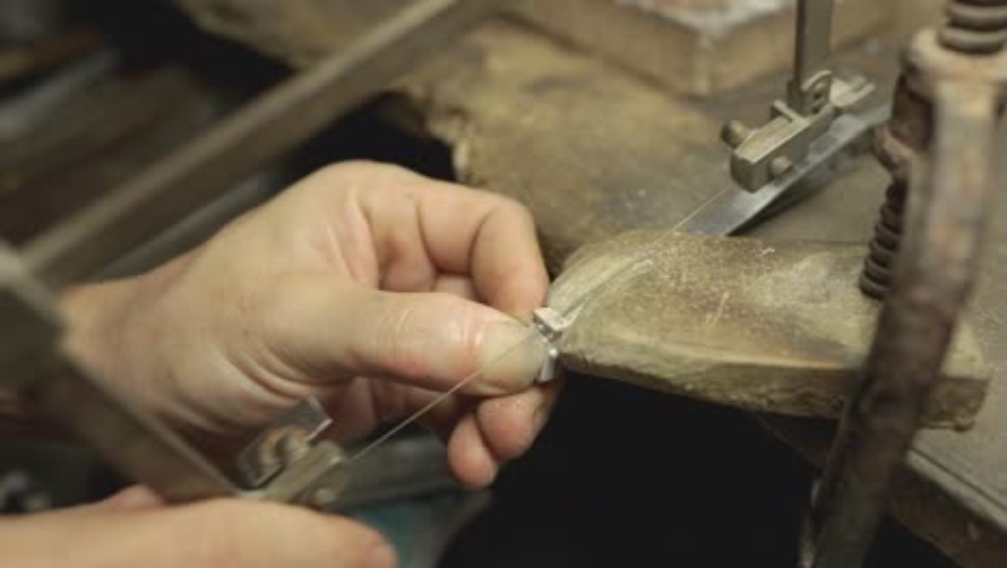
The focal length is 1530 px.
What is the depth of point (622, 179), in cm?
49.1
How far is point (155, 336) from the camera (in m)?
0.46
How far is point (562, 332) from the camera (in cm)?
40.7
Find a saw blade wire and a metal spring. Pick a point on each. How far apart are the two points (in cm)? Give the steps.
Saw blade wire: pixel (530, 334), depth ≈ 40.6 cm
Metal spring: pixel (885, 242), depth ≈ 37.3 cm
Gap across the image ≈ 8.9 cm
Depth gap = 40.6 - 37.3 = 3.3 cm
Total distance = √(gap across the image² + depth gap²) = √(8.9² + 3.3²) = 9.5 cm
